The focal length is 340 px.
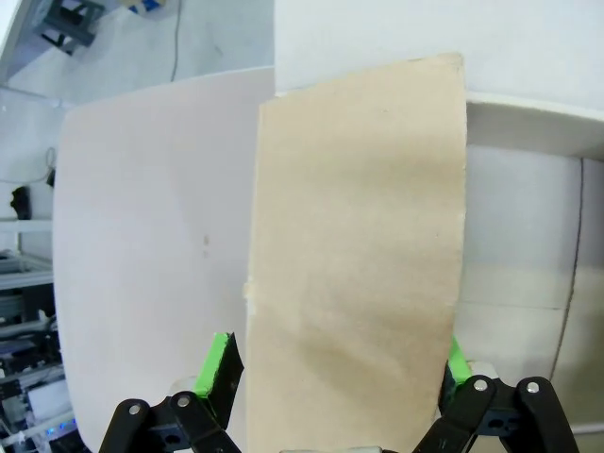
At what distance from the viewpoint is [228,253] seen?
322mm

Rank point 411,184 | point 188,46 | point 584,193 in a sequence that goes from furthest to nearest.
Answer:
1. point 188,46
2. point 584,193
3. point 411,184

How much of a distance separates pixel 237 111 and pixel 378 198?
0.225 metres

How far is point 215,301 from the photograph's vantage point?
1.086 ft

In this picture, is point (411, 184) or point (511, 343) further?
point (511, 343)

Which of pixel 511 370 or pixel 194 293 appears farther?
pixel 194 293

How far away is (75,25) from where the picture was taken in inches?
58.30

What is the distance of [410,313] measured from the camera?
12.7 cm

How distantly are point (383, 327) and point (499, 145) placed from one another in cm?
19.2

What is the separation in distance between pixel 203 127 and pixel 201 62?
1326 mm

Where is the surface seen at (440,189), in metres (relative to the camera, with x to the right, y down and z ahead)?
(0.049, -0.020, 0.119)

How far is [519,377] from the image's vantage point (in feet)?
0.798

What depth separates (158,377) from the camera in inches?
14.49

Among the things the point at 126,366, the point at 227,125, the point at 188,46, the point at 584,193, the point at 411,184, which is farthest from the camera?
the point at 188,46

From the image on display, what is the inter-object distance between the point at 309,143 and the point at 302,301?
79 millimetres

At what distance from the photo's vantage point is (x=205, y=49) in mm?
1362

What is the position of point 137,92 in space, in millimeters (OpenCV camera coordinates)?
(-208, -185, 351)

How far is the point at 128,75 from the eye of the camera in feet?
5.003

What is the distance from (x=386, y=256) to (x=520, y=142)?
0.558 feet

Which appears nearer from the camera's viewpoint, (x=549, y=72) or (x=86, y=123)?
(x=549, y=72)

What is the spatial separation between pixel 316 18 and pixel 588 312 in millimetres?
306

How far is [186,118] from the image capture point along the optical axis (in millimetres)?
328

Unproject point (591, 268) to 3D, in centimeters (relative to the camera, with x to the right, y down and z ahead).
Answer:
(23.7, 2.1, 21.7)
